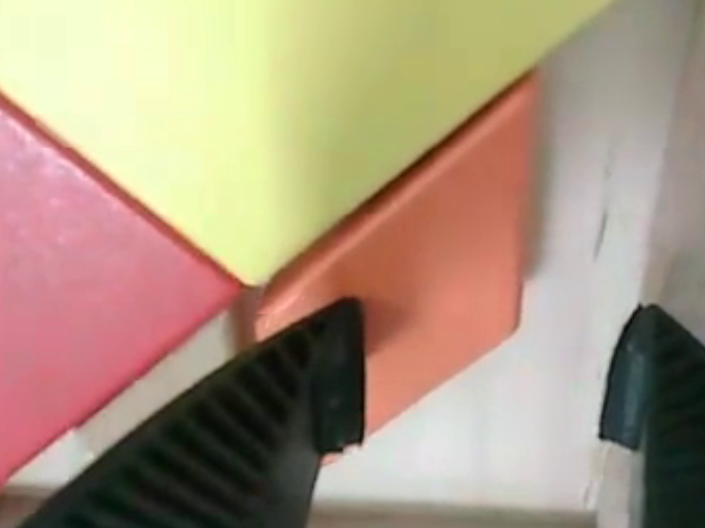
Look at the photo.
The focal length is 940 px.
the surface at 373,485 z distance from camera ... 158 mm
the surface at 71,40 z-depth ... 108 mm
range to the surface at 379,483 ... 157 mm
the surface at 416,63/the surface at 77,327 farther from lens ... the surface at 77,327
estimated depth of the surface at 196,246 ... 125 mm
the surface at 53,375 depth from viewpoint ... 139 mm
